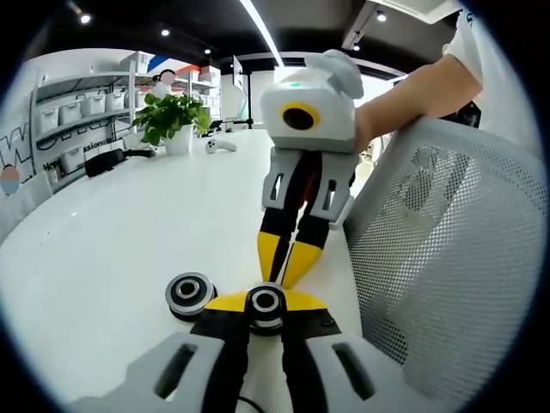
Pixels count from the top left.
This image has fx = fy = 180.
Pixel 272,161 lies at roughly 0.168 meters from the camera.
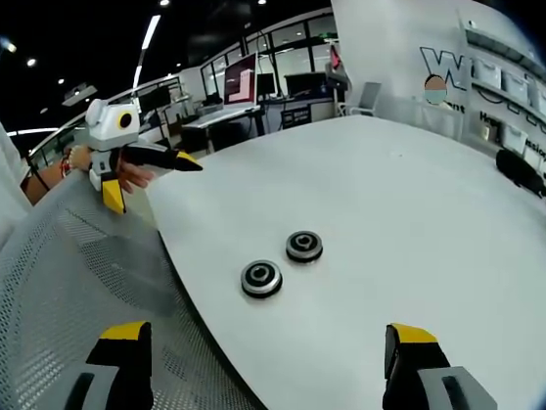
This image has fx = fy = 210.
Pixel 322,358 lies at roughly 0.137 meters from the camera.
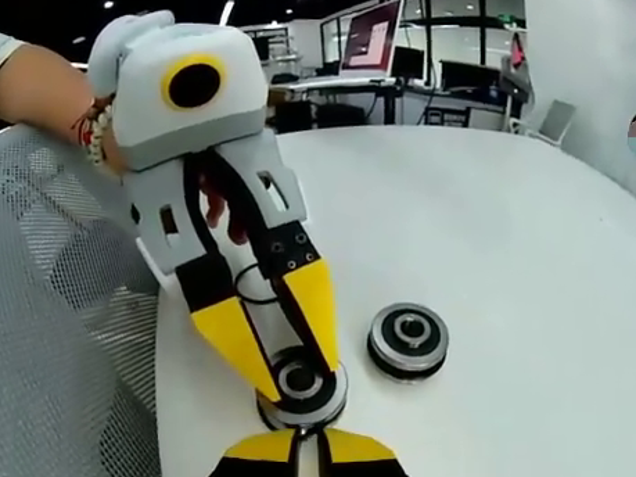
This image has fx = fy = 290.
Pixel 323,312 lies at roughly 0.124 meters from the camera.
